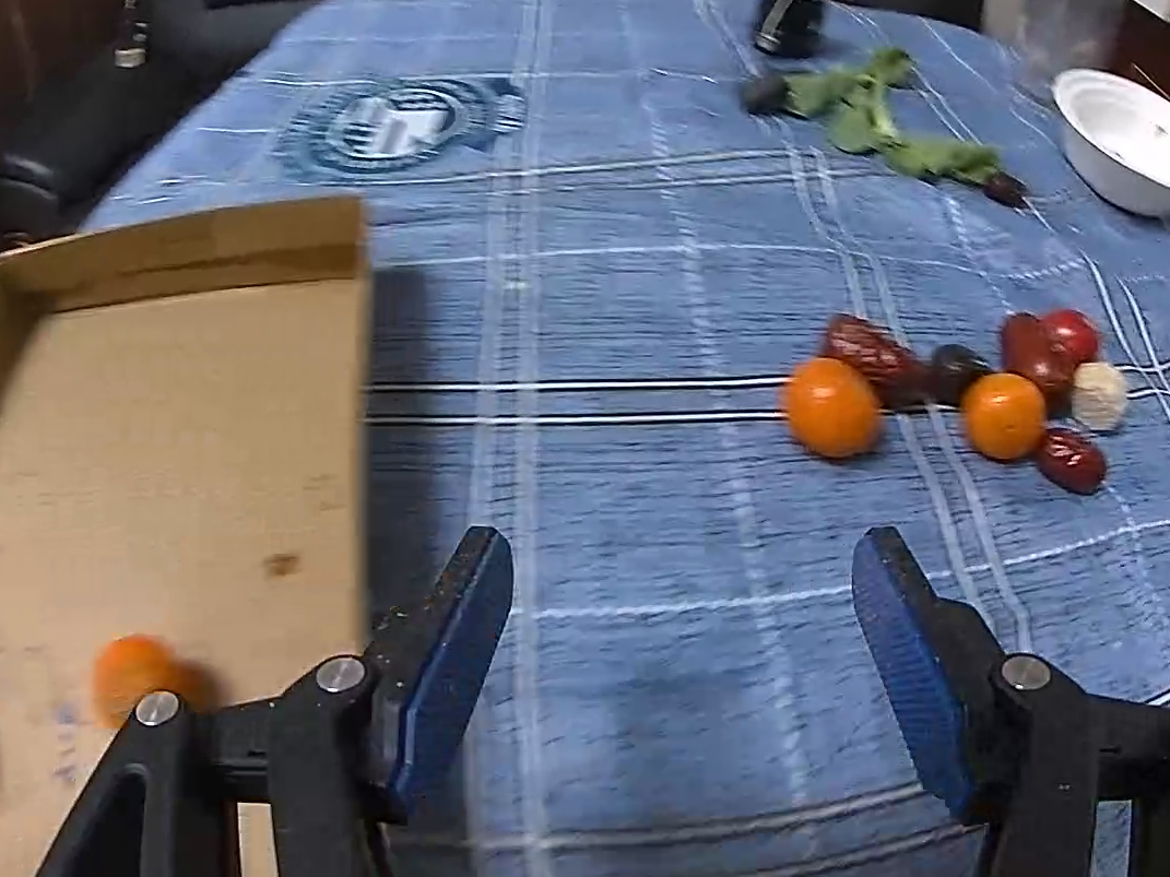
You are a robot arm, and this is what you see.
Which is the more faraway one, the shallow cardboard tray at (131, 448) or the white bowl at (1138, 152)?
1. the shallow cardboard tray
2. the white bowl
2. the white bowl
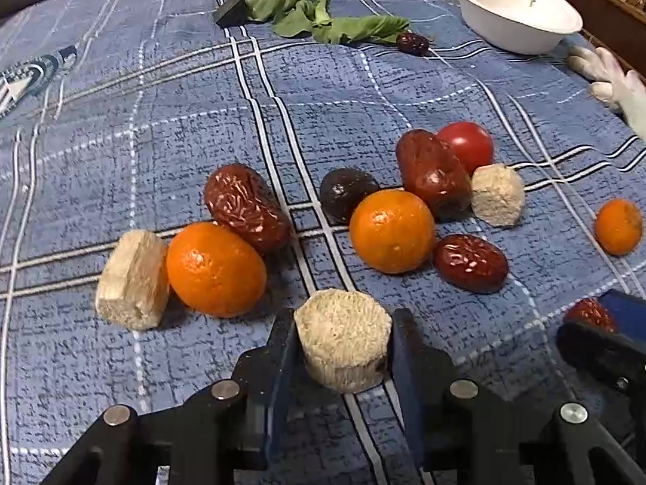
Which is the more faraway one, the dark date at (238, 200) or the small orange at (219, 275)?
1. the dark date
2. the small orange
1. the dark date
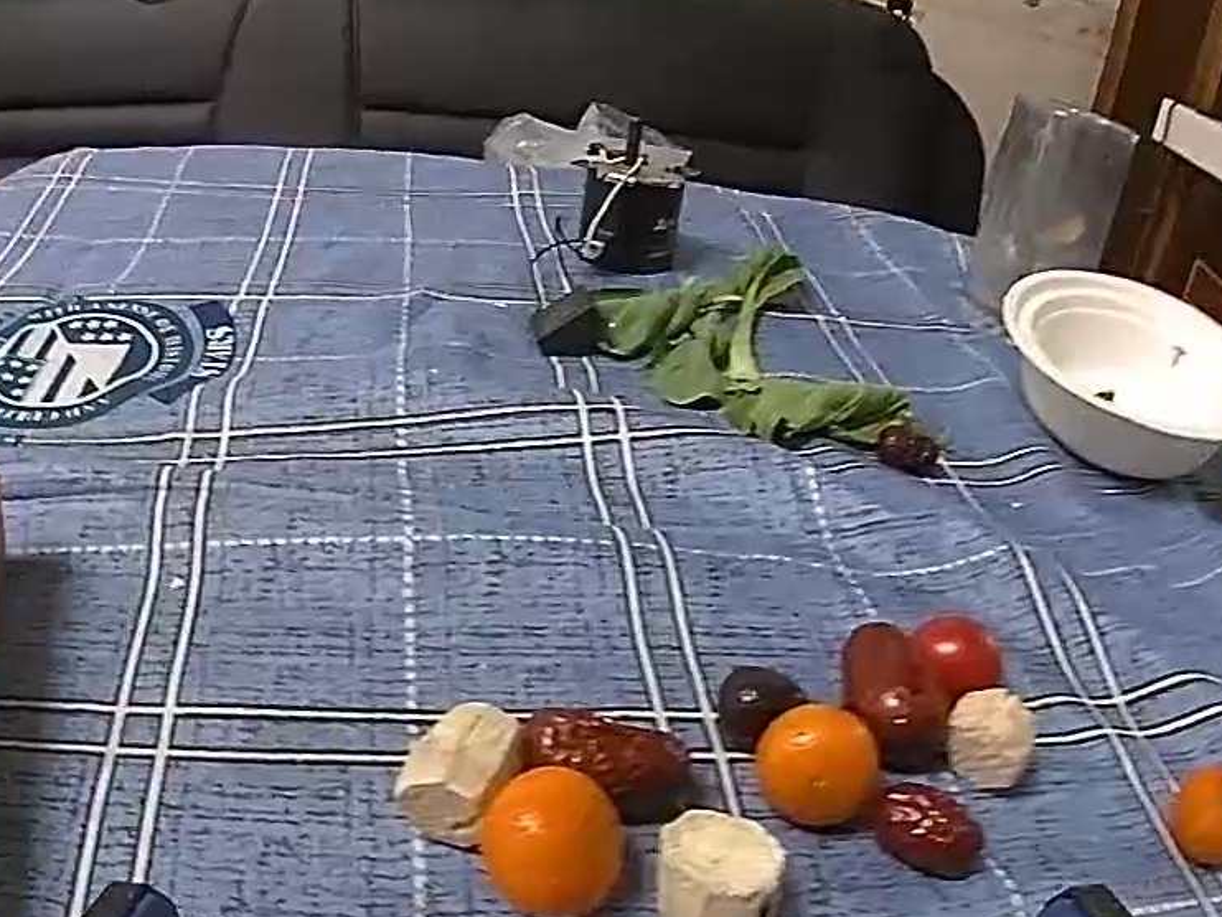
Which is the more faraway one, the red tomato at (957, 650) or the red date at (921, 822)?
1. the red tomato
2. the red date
1. the red tomato
